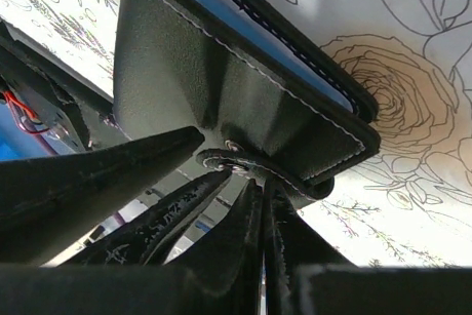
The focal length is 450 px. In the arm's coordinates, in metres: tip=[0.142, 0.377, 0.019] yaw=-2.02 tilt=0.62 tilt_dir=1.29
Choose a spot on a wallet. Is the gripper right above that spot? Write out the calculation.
Wallet: pixel (222, 72)
Where the gripper would land: (289, 153)
Error right in the picture ≈ -0.013 m
Error up in the picture ≈ 0.048 m
Picture right, in the arm's axes = (cos(yaw), sin(yaw)) = (cos(-2.02), sin(-2.02)) = (-0.434, -0.901)
Picture up, in the arm's axes = (-sin(yaw), cos(yaw)) = (0.901, -0.434)
Move = error right × picture right + error up × picture up = -0.013 × (-0.434, -0.901) + 0.048 × (0.901, -0.434) = (0.049, -0.009) m
Target = tip + move = (0.142, 0.377) + (0.049, -0.009) = (0.191, 0.368) m
Distance to move = √(0.049² + (-0.009)²) = 0.050 m
Lined up (within 0.02 m)? 0.050 ≥ 0.02, so no
